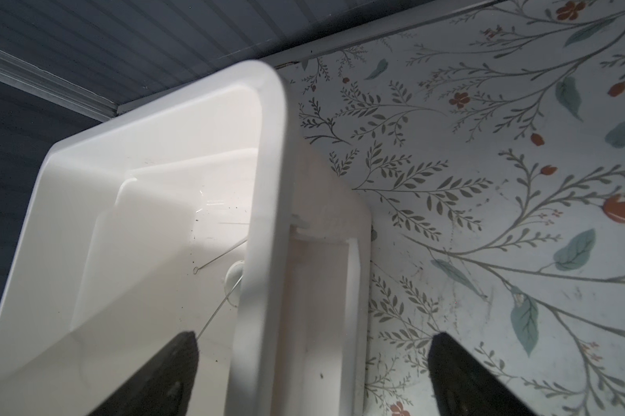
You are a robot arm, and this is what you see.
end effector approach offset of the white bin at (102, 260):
0.183 m
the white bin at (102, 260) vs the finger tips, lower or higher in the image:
Higher
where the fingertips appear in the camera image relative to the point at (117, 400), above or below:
Above
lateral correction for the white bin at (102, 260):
Left
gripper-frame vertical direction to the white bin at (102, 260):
Down
